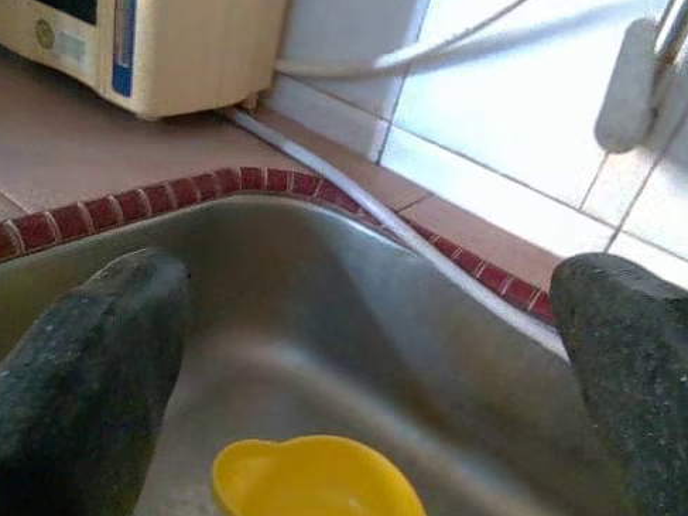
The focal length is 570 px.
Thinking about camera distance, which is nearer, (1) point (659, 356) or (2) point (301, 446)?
(1) point (659, 356)

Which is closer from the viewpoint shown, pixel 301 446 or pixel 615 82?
pixel 615 82

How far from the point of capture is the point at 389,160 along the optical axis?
1.537 feet

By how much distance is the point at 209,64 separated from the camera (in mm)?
398

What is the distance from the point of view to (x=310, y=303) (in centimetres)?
42.9

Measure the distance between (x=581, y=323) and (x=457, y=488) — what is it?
1.098 feet

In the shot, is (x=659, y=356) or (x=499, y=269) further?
(x=499, y=269)

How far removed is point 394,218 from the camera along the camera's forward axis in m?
0.386

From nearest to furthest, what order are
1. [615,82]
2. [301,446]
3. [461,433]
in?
1. [615,82]
2. [301,446]
3. [461,433]

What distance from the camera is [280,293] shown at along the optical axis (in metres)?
0.431

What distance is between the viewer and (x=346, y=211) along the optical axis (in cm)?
40.4

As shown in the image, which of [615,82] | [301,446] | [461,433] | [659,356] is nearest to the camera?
[659,356]

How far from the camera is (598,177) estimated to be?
0.385 m

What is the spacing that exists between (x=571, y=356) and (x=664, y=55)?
28.8 centimetres

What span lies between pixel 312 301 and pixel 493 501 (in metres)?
0.187

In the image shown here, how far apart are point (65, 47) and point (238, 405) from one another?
0.277 meters

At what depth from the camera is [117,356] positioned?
6.8cm

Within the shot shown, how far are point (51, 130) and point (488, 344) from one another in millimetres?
318

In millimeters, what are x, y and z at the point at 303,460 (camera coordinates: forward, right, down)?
(348, -25, 124)

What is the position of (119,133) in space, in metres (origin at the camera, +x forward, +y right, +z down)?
(0.398, -0.159, -0.088)

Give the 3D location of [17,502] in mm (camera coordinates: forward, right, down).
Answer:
(54, -31, 23)

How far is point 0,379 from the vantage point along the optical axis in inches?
2.41

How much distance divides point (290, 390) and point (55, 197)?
8.40 inches
